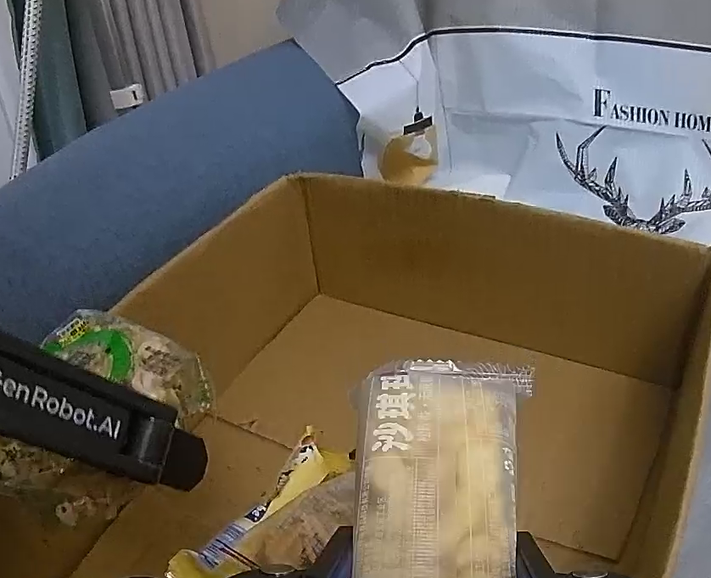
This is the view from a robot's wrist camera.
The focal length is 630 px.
[INFO] the spot at pixel 492,7 depth estimate: 0.579 meters.
[INFO] the spot at pixel 673,171 depth estimate: 0.540 meters.
[INFO] the spot at pixel 480,515 depth estimate: 0.125 meters.
[INFO] the spot at pixel 187,191 depth estimate: 0.439 meters.
[INFO] the spot at pixel 372,353 depth estimate: 0.413 meters.
[INFO] the spot at pixel 548,347 depth estimate: 0.383 meters.
[INFO] the spot at pixel 678,294 distance to camera: 0.312 meters.
